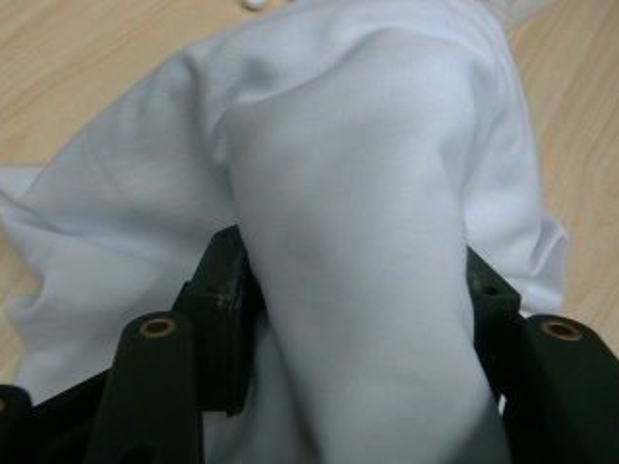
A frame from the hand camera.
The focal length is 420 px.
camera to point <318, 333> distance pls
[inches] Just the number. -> 2.6
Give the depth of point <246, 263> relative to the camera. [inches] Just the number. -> 3.5
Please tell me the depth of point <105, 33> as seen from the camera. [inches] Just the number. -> 6.1
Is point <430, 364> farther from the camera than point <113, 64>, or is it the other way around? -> point <113, 64>
